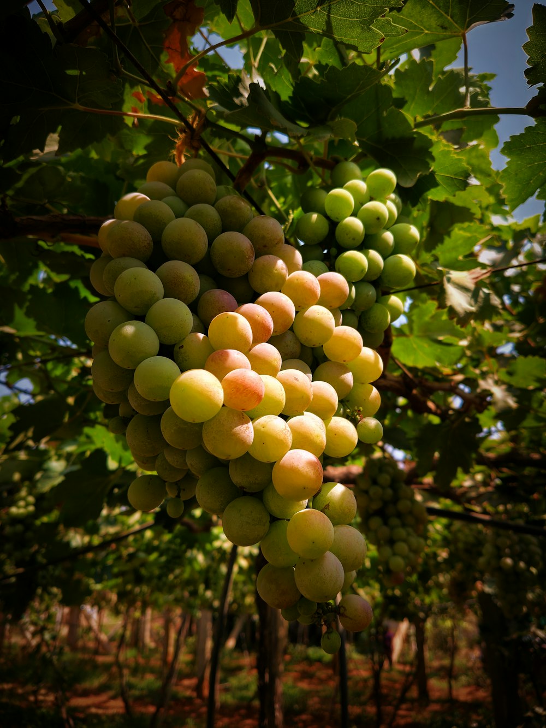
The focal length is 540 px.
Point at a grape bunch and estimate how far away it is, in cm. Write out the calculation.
Pixel: (249, 362)
Edge pixels: (205, 162), (329, 646)
Apparent size = sqrt((329 - 205)^2 + (646 - 162)^2) = 500 px
Physical size ≈ 23.7 cm
Depth = focal length * physical size / apparent size = 540 * 23.7 / 500 = 25.6 cm
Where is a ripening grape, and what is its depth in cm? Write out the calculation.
Pixel: (245, 520)
Edge pixels: (239, 545), (252, 496)
Apparent size = sqrt((252 - 239)^2 + (545 - 496)^2) = 51 px
Physical size ≈ 2.1 cm
Depth = focal length * physical size / apparent size = 540 * 2.1 / 51 = 22.2 cm
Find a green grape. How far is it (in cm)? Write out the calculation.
Pixel: (228, 434)
Edge pixels: (211, 453), (244, 414)
Apparent size = sqrt((244 - 211)^2 + (453 - 414)^2) = 51 px
Physical size ≈ 2.1 cm
Depth = focal length * physical size / apparent size = 540 * 2.1 / 51 = 22.2 cm
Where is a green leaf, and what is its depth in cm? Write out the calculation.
Pixel: (389, 135)
Edge pixels: (360, 95), (419, 174)
Apparent size = sqrt((419 - 360)^2 + (174 - 95)^2) = 99 px
Physical size ≈ 6.9 cm
Depth = focal length * physical size / apparent size = 540 * 6.9 / 99 = 37.6 cm
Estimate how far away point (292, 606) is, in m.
0.226
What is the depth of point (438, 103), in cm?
43.9
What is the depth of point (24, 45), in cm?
30.6
